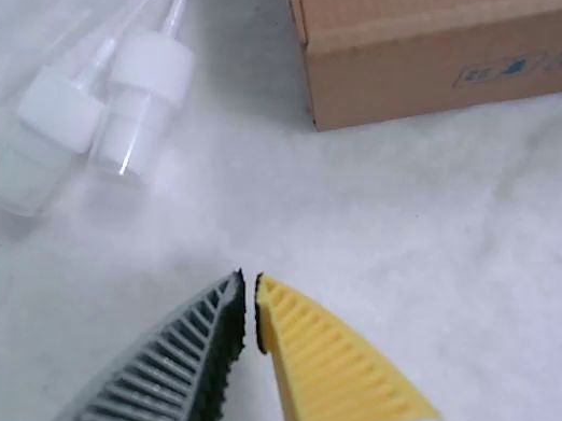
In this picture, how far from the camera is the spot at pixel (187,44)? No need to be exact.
~19 cm.
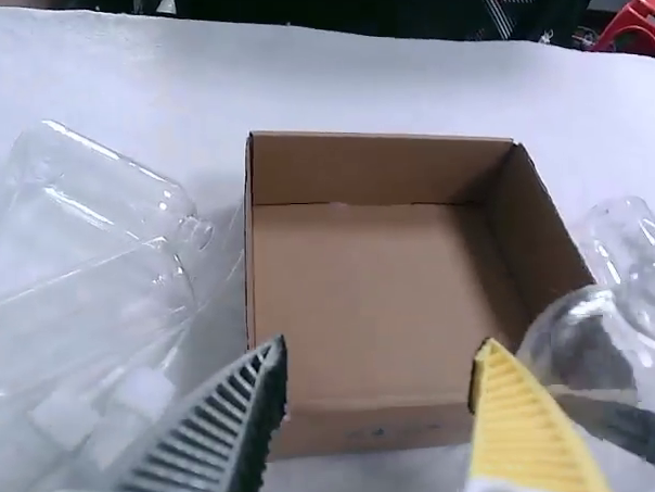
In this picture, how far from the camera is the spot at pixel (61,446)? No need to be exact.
~19 cm.
